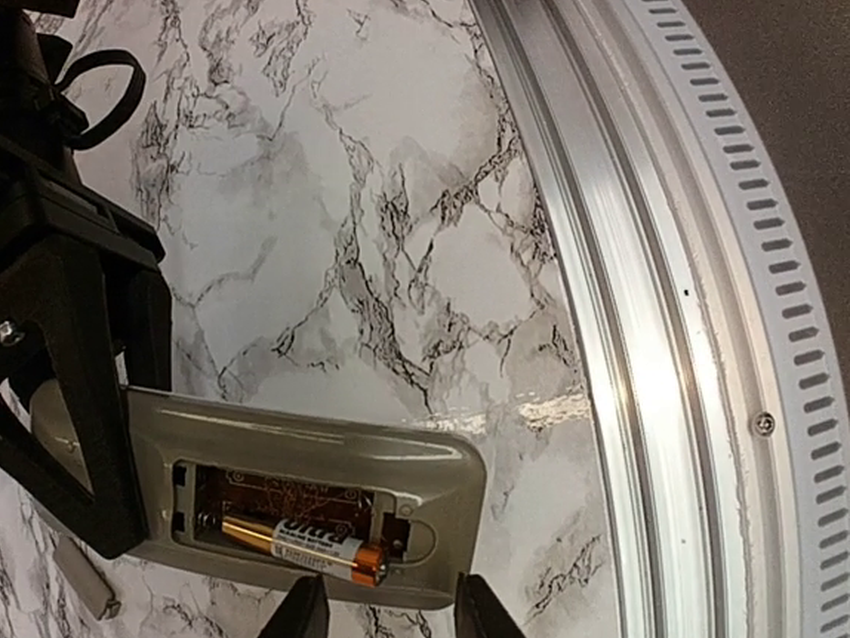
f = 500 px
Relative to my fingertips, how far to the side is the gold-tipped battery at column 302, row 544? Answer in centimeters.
Best guess: 2.1 centimeters to the left.
